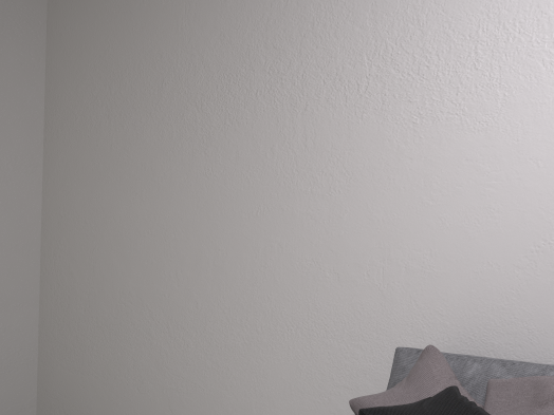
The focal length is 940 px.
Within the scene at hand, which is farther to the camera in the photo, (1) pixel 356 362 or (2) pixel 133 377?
(2) pixel 133 377

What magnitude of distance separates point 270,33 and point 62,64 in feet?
6.38

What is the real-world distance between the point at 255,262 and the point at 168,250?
73cm

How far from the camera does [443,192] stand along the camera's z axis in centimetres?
398

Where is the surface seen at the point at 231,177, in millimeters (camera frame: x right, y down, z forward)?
(-236, -152, 5015)

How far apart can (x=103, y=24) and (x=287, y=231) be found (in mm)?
2090

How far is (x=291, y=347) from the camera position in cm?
460

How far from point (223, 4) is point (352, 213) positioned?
4.88ft

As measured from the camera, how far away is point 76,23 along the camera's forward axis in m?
6.19

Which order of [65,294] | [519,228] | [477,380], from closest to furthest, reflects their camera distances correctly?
1. [477,380]
2. [519,228]
3. [65,294]

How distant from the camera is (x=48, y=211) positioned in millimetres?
6328

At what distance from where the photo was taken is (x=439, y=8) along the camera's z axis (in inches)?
160

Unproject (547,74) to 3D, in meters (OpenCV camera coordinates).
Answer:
(1.06, -0.53, 3.65)

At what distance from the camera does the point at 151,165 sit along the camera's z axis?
5.53m

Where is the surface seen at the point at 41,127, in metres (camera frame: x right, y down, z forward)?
(-1.51, -0.51, 6.41)

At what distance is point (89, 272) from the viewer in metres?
5.94

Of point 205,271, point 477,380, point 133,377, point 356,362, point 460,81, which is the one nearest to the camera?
point 477,380

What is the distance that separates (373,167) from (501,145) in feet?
2.29

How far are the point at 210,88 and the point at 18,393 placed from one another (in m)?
2.49

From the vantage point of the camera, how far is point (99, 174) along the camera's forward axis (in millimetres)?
5910

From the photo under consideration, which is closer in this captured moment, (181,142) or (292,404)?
(292,404)

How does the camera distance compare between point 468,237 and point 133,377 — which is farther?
point 133,377

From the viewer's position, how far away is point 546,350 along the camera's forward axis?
140 inches
